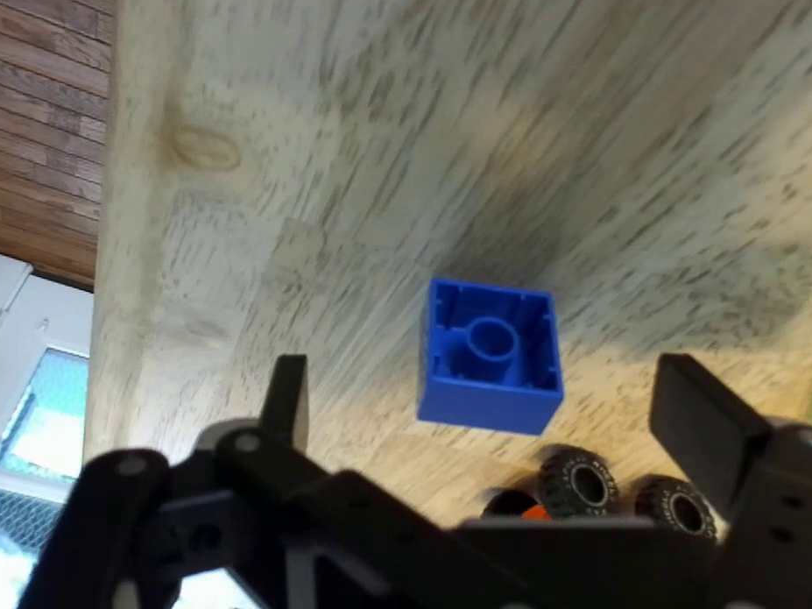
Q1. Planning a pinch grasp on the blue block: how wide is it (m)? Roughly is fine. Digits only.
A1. 0.03

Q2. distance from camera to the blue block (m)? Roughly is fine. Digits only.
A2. 0.15

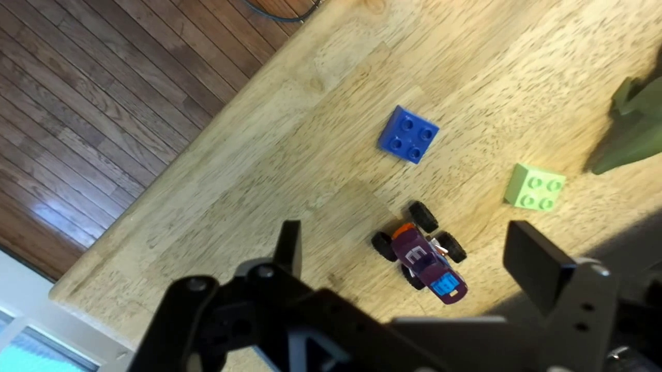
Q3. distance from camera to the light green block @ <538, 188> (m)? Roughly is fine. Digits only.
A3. 0.30

